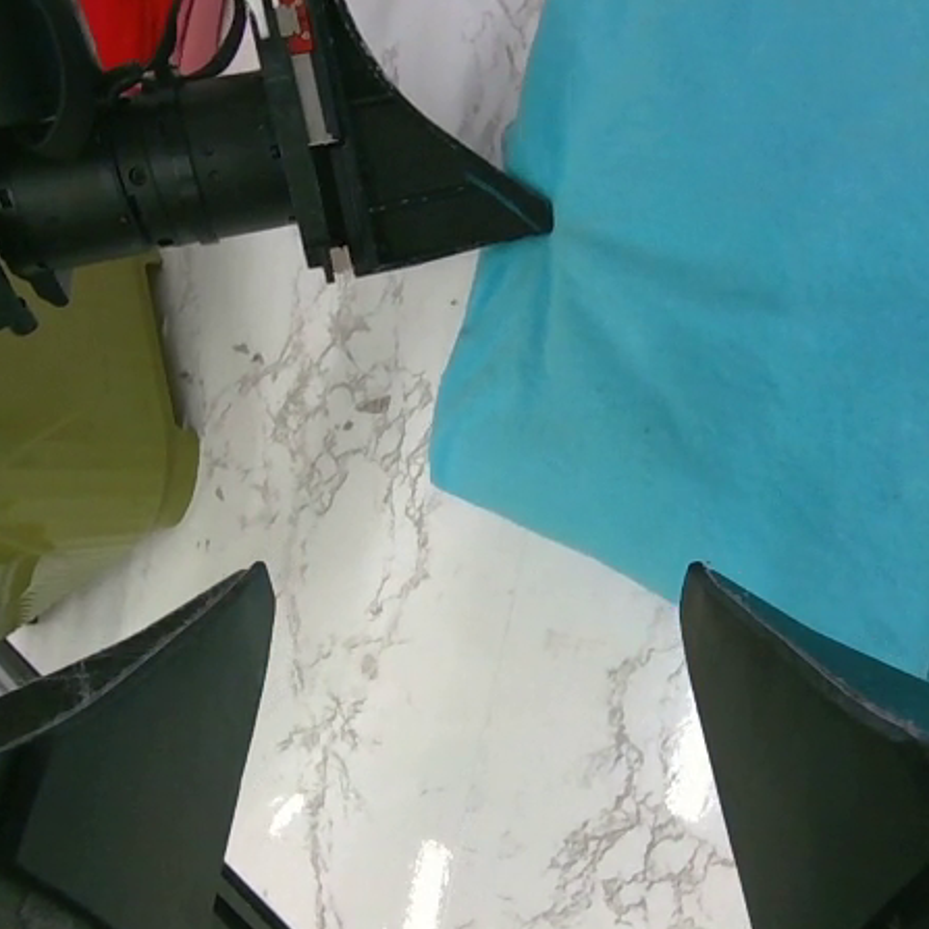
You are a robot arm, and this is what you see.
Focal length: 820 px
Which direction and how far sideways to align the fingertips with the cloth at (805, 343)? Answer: Around 107 mm right.
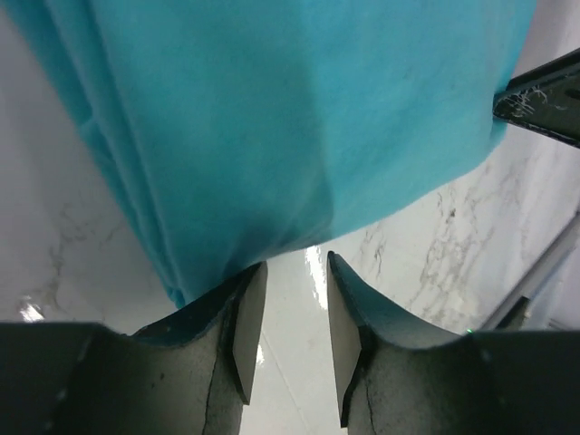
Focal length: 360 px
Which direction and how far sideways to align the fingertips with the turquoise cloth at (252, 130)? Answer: Around 12 mm left.
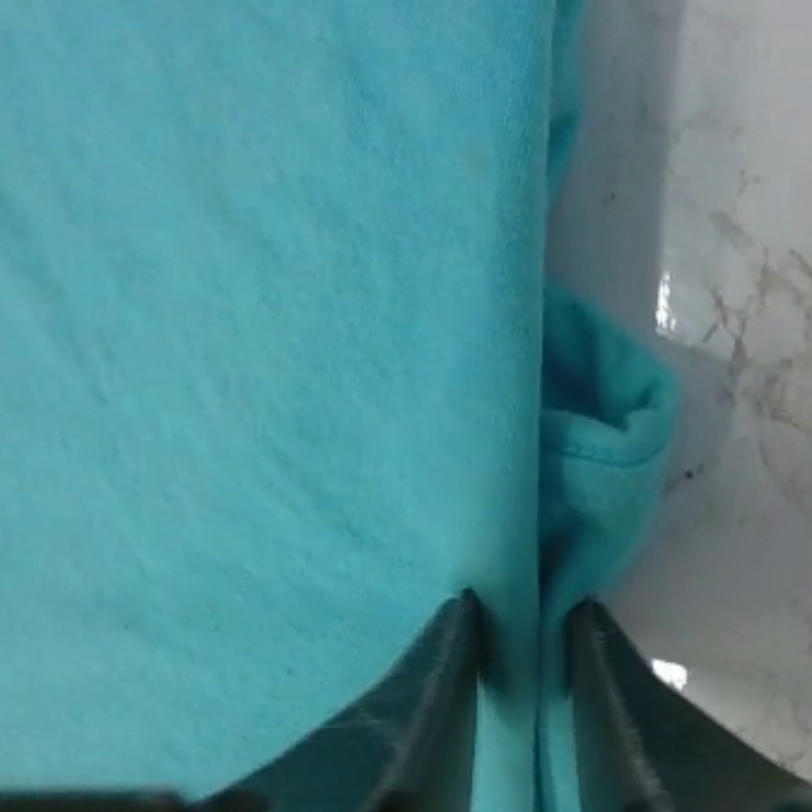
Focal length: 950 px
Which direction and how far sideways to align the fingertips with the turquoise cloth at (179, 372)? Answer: Around 58 mm left.
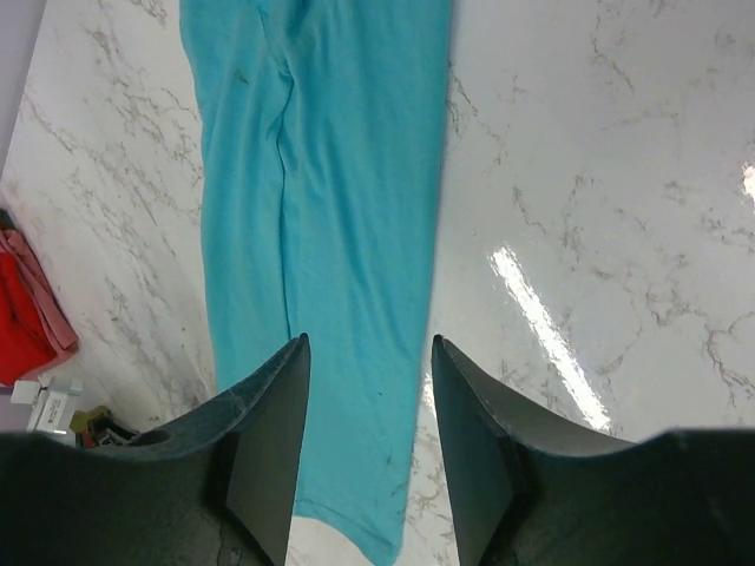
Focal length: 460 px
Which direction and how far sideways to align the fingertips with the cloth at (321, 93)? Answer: Around 30 mm left.
